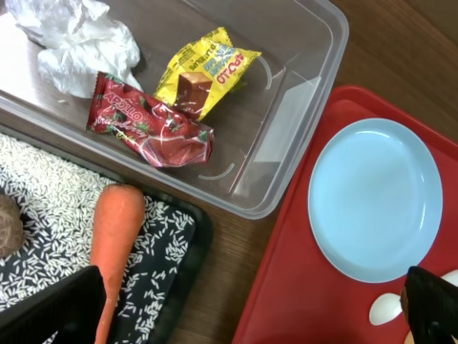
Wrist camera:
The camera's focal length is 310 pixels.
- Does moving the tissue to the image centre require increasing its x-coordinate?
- yes
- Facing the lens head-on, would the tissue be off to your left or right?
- right
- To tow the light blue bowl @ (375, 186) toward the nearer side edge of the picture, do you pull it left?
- no
